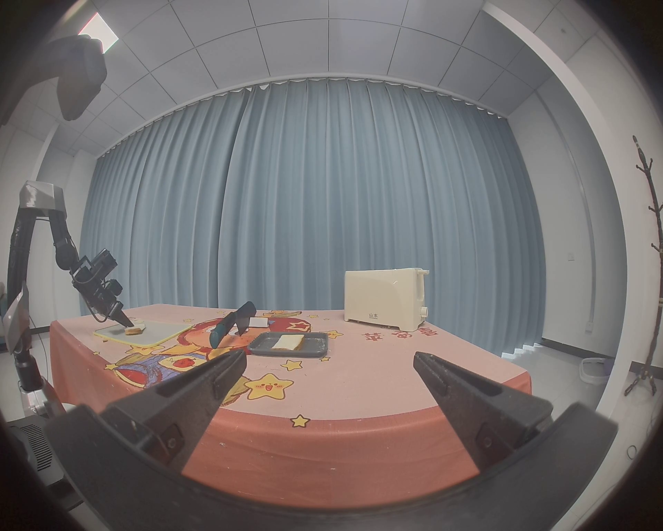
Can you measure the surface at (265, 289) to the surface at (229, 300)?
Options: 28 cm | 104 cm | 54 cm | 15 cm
28 cm
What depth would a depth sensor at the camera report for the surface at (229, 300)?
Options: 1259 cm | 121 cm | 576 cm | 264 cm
121 cm
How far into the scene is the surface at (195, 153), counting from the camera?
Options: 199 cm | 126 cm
126 cm
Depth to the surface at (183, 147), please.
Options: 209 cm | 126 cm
126 cm
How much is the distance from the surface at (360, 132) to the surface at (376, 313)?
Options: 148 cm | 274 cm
148 cm
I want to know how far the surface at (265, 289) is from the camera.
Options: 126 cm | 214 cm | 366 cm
126 cm
